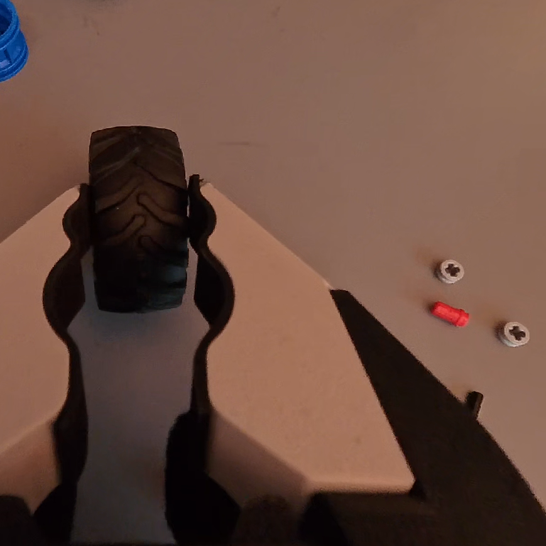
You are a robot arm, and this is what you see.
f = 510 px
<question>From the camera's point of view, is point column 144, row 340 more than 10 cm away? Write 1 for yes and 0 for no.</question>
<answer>1</answer>
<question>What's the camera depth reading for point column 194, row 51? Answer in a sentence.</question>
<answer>In camera coordinates, point column 194, row 51 has a depth of 21.1 cm.</answer>
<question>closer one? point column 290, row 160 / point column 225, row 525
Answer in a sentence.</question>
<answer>Of the two, point column 290, row 160 and point column 225, row 525, the one nearest the camera is point column 225, row 525.</answer>
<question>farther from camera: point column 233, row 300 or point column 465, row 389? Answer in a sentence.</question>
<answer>Depth comparison of point column 233, row 300 and point column 465, row 389: the farther is point column 465, row 389.</answer>
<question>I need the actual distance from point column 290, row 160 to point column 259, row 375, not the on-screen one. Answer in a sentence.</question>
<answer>The distance from point column 290, row 160 to point column 259, row 375 is 13.5 cm.</answer>
